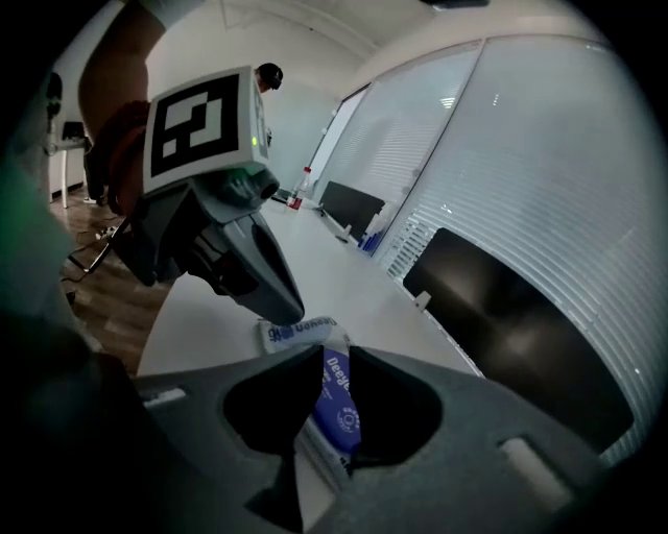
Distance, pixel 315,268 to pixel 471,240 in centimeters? approximately 44 centimetres
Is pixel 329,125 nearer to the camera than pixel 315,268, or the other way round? pixel 315,268
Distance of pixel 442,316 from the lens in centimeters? approximately 38 centimetres
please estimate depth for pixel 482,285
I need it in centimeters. approximately 31 centimetres
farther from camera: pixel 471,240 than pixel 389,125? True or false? false
